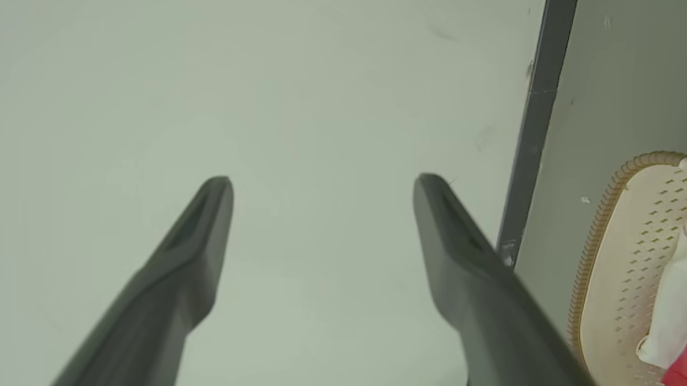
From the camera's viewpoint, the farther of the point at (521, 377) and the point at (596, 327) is the point at (596, 327).
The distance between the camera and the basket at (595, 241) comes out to 0.44m.
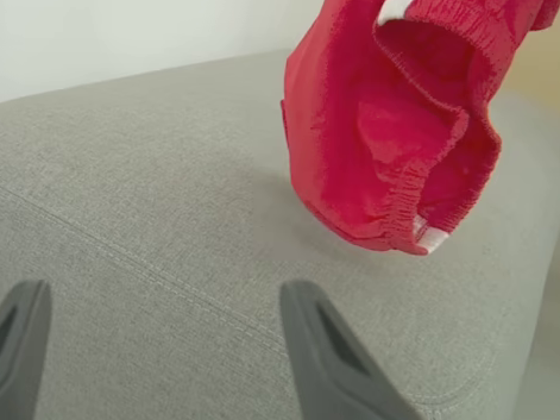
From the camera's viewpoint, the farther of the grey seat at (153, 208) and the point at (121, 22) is the point at (121, 22).
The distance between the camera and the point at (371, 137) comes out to 0.34m.
